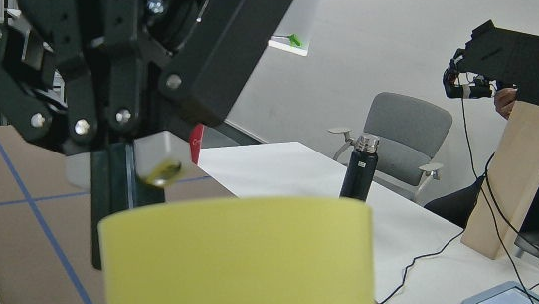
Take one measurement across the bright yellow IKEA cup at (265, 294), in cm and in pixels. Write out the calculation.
Physical size ≈ 7.0 cm
Edges: (106, 298), (372, 293)
Apparent size = √((372 − 106)² + (298 − 293)²) = 266 px
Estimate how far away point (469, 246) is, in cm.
121.8
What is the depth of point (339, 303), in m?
0.112
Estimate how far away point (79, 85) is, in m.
0.163
